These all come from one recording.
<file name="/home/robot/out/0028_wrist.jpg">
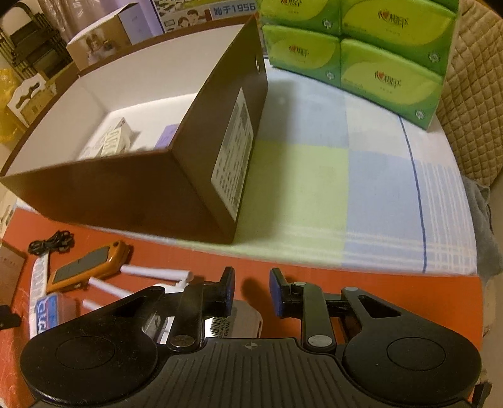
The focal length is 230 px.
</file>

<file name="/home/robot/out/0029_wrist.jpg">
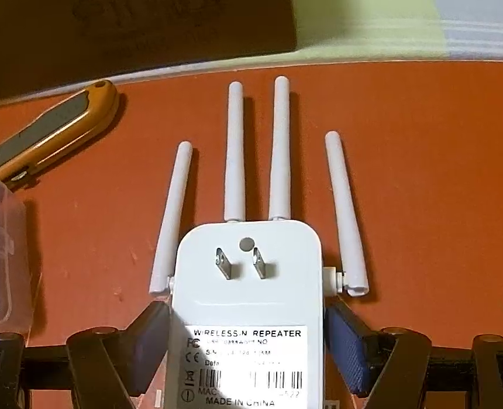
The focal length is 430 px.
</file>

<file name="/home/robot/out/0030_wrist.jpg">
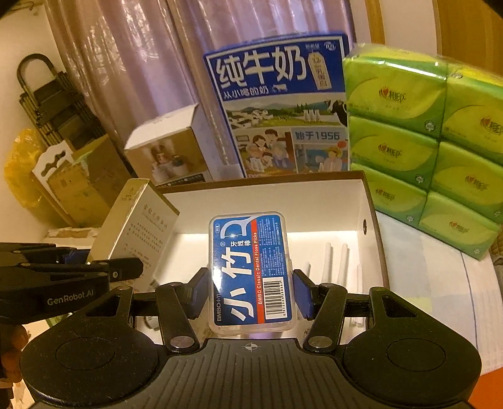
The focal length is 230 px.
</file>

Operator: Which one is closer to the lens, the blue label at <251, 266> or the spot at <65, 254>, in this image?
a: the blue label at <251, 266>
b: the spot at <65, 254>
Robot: a
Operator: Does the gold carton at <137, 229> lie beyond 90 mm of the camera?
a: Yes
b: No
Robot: a
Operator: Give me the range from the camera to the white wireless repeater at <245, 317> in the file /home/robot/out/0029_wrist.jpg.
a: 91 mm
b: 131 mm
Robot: b
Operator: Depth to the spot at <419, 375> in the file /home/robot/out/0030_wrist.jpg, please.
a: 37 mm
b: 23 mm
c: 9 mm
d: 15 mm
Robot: a
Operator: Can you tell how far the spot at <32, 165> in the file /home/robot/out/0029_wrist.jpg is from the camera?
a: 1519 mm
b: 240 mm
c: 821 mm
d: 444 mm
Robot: b
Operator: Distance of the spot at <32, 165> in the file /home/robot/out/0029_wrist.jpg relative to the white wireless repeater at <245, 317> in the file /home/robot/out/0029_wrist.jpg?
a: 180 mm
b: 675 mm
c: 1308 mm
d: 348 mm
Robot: a
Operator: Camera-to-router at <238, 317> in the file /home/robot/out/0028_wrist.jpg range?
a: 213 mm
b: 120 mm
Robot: b
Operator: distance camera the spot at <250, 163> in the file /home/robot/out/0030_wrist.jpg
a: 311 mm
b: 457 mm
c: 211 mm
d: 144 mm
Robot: b
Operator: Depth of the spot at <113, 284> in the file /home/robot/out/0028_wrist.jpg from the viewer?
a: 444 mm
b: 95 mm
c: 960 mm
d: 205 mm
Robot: d
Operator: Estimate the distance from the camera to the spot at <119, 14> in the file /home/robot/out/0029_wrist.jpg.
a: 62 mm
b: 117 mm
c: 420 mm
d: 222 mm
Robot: d
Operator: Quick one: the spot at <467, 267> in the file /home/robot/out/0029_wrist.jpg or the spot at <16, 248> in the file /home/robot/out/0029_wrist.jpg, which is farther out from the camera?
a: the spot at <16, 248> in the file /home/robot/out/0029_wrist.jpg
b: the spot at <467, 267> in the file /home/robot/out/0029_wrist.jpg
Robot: a
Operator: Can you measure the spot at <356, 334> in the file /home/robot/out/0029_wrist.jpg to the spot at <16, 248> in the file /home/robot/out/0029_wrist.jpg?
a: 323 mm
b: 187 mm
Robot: b
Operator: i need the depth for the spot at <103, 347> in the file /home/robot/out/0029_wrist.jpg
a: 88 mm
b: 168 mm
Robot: a
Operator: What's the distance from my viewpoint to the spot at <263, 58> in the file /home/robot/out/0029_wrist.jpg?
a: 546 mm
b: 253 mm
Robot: b
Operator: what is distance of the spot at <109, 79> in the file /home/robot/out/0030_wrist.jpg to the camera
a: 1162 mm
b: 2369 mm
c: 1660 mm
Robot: a
